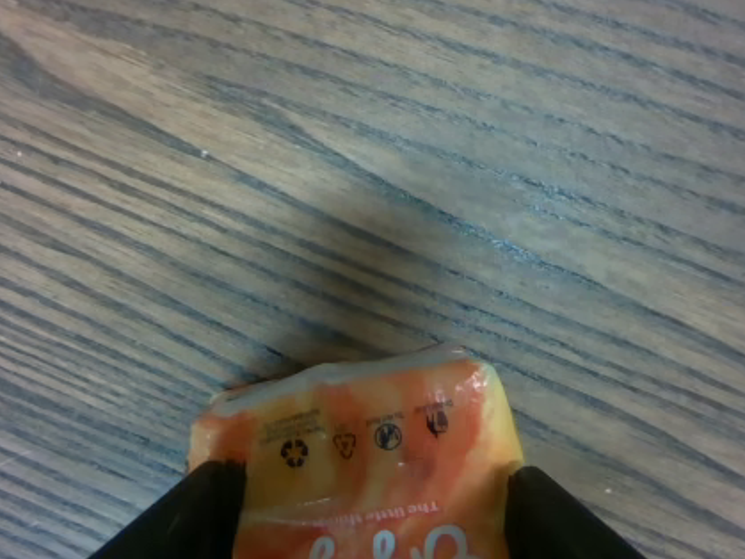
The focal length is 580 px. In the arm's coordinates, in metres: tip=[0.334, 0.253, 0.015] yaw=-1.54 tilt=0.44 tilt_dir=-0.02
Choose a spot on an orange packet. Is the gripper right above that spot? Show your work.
Orange packet: at (374, 444)
Where the gripper would land: (374, 494)
Offset right in the image ≈ 0.000 m
Offset up in the image ≈ 0.009 m
Image right, in the arm's axes = (cos(yaw), sin(yaw)) = (cos(-1.54), sin(-1.54)) = (0.031, -1.000)
Image up, in the arm's axes = (-sin(yaw), cos(yaw)) = (1.000, 0.031)
Move = offset right * image right + offset up * image up = 0.000 * (0.031, -1.000) + 0.009 * (1.000, 0.031) = (0.009, 0.000) m
Target = tip + move = (0.334, 0.253) + (0.009, 0.000) = (0.343, 0.253) m
Length of the move = sqrt(0.009^2 + 0.000^2) = 0.009 m
Lined up (within 0.02 m)? 0.009 < 0.02, so yes
